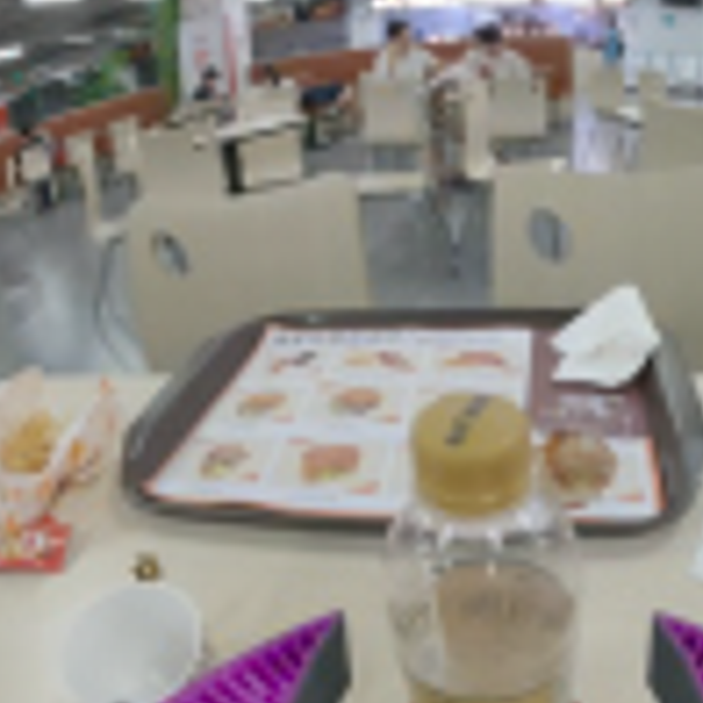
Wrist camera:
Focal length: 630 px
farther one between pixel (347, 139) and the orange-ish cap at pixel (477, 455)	pixel (347, 139)
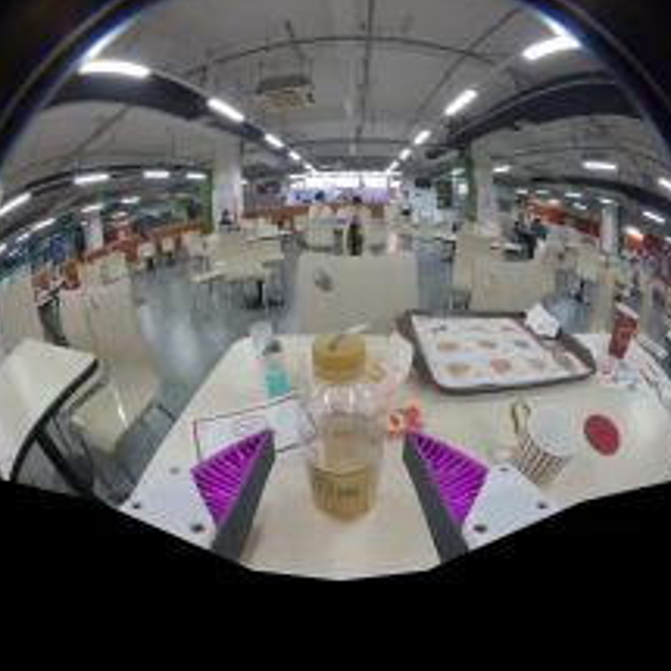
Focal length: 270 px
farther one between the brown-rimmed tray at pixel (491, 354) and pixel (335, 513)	the brown-rimmed tray at pixel (491, 354)
